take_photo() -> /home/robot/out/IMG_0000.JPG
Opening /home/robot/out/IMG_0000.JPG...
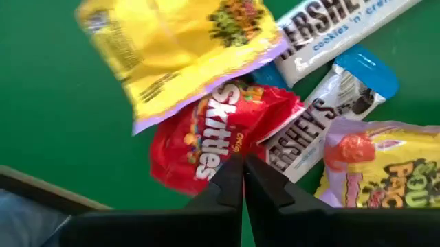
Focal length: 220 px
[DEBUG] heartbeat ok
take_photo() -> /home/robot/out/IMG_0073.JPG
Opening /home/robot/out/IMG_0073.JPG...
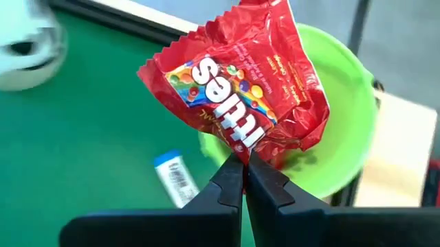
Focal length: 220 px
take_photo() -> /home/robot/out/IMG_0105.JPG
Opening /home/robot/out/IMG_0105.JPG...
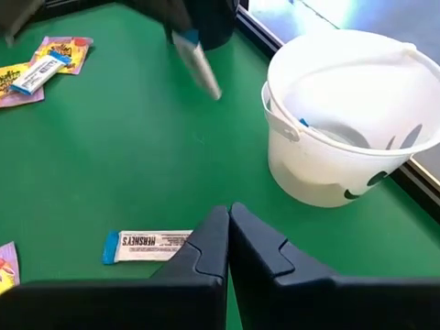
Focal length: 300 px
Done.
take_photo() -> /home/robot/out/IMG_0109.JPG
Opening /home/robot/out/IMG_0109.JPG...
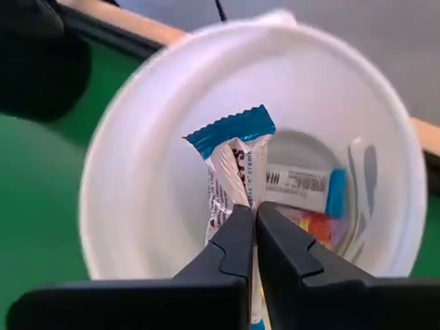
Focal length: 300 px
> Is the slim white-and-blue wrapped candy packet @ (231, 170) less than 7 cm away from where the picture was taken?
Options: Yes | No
No
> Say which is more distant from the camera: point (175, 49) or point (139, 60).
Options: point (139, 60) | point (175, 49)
point (139, 60)
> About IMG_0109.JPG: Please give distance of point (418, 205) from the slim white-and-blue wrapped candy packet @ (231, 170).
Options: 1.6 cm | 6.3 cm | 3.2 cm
6.3 cm
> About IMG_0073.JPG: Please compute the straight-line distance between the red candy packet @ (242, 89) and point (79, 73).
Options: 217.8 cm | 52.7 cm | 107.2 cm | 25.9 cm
25.9 cm
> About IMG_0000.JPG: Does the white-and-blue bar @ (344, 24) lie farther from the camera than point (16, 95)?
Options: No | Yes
No
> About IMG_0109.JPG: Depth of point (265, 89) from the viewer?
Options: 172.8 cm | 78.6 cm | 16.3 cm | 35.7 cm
16.3 cm
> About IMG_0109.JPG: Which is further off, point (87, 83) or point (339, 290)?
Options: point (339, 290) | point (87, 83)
point (87, 83)
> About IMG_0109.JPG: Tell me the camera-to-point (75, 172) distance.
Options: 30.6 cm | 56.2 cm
30.6 cm
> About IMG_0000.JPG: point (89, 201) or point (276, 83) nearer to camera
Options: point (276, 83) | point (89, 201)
point (276, 83)
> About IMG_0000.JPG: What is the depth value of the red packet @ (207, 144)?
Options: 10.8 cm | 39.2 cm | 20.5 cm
10.8 cm
